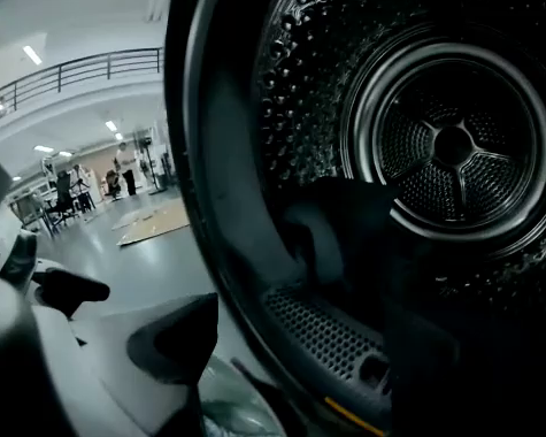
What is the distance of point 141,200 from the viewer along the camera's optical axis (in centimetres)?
275.0

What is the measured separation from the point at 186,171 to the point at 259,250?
0.11m

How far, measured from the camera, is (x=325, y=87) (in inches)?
13.28

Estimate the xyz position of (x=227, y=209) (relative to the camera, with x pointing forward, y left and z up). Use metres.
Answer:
(0.169, 0.045, 0.008)

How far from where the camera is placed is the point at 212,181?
6.09 inches

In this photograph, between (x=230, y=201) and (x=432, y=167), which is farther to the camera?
(x=432, y=167)

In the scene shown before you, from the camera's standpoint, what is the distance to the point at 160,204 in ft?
7.21

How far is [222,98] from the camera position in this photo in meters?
0.13

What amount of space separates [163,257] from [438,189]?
4.297ft

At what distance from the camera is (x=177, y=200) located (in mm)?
2197

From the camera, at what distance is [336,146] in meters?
0.45

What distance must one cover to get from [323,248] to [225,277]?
0.389 ft

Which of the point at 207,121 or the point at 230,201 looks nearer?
the point at 207,121

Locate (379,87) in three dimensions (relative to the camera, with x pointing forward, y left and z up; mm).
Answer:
(327, -262, 339)

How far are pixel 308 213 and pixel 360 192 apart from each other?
3.34 inches

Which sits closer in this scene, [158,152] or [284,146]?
[284,146]

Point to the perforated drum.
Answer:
(456, 142)

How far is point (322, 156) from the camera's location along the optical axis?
423mm
